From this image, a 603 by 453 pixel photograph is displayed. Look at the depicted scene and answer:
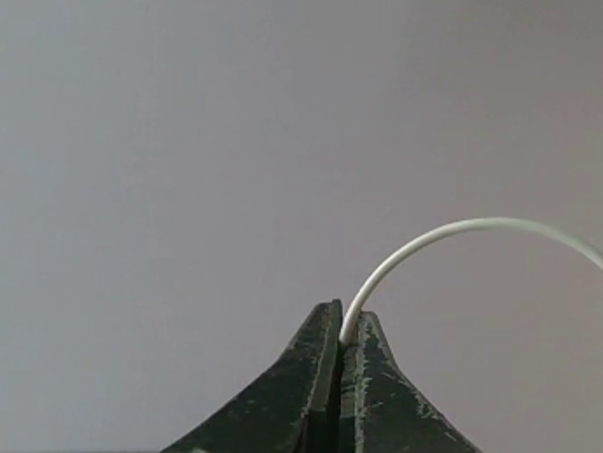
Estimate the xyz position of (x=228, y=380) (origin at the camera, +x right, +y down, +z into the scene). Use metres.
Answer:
(-0.077, 0.165, 0.750)

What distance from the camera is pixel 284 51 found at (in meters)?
0.746

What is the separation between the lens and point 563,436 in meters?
0.756

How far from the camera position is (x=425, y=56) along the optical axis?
0.755 m

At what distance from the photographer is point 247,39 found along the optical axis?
745 millimetres

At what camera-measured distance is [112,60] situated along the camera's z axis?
74.0 cm

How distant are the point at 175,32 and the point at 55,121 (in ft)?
0.512

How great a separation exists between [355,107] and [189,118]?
17.9 cm

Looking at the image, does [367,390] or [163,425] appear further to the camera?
[163,425]

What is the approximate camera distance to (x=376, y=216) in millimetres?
756

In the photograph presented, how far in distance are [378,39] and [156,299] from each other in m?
0.371

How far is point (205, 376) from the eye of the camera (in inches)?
29.46

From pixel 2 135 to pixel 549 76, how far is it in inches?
23.62

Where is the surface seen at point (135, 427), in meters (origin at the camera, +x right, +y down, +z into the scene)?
(-0.172, 0.211, 0.746)

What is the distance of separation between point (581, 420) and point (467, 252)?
0.235 m

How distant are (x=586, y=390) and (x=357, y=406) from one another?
0.757 m

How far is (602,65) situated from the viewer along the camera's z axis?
76.0cm

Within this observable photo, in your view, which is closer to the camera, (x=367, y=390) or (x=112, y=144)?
(x=367, y=390)

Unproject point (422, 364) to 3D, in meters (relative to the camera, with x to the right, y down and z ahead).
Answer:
(0.136, 0.155, 0.761)

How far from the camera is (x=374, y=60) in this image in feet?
2.464

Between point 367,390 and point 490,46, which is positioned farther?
point 490,46
